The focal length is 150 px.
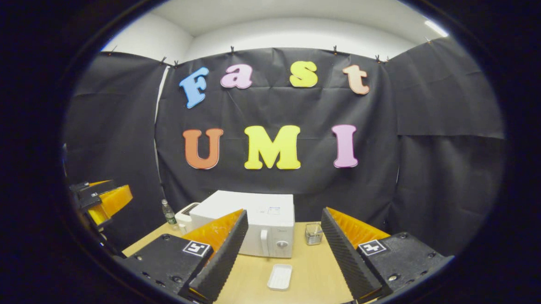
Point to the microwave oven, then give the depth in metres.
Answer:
[254, 223], 0.456 metres

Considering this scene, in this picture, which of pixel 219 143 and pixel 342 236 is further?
pixel 219 143

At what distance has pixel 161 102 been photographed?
85.1cm

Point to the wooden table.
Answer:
(304, 280)

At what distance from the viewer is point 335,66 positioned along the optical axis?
0.828m

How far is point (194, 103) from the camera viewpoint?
0.915 metres

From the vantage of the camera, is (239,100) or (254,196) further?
(239,100)

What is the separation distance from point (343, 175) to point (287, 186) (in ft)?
1.238

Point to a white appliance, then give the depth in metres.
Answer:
(186,218), 0.550 metres

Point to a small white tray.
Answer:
(280,277)

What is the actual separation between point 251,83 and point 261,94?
121 millimetres

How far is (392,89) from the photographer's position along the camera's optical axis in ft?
2.380

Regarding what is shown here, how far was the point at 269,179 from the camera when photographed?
3.107ft

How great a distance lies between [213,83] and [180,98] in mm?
308

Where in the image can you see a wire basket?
(313,233)

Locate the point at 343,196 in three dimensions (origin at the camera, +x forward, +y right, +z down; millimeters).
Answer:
(863, 485, 338)

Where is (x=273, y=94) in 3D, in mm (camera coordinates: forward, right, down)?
(908, 13, -432)

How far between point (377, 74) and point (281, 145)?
3.308 feet

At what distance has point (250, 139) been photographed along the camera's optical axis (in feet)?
3.142

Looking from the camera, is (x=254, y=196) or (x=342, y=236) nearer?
(x=342, y=236)

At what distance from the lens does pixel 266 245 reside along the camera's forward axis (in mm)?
435

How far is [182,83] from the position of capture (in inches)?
34.99
